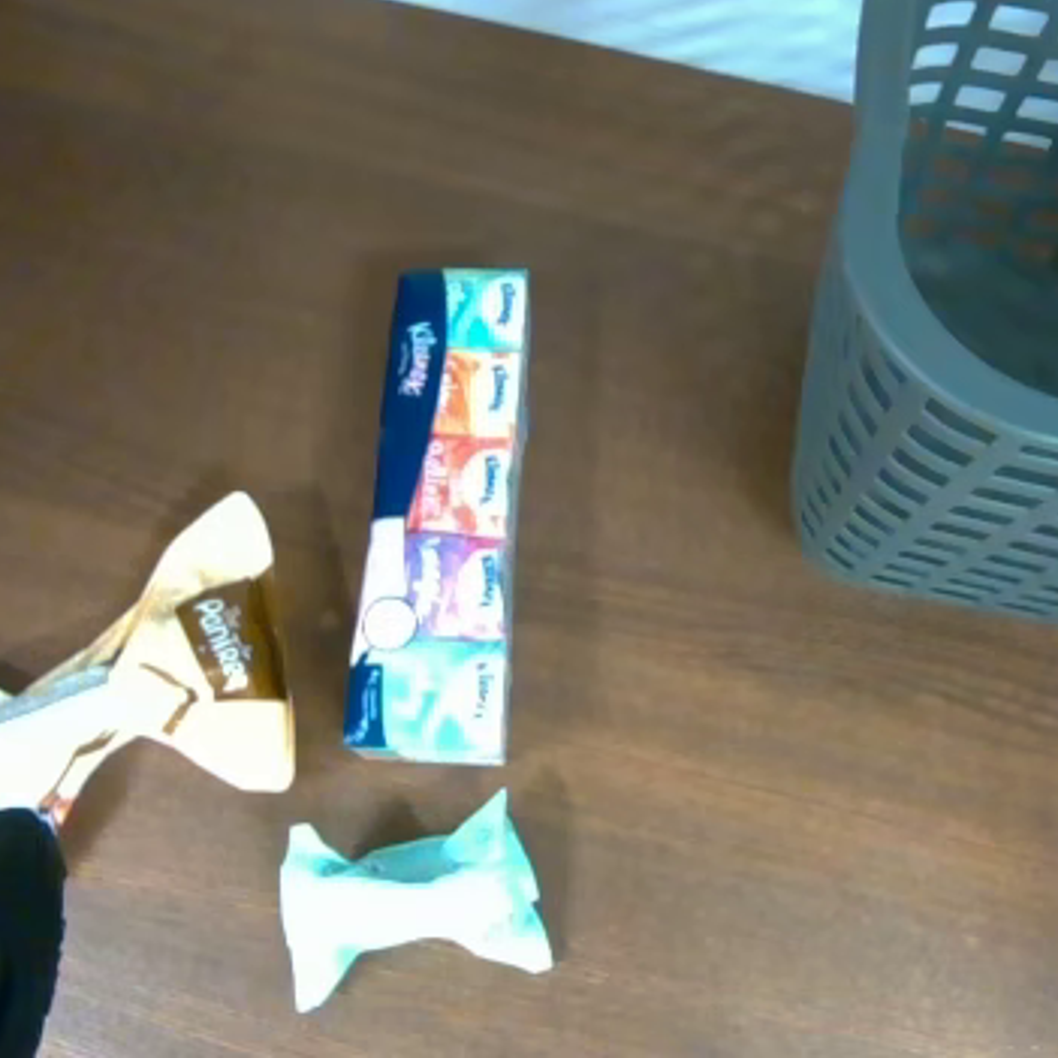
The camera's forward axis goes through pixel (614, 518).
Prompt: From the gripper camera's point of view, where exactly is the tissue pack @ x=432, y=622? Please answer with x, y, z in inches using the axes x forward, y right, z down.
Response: 18.5, -3.4, 2.0

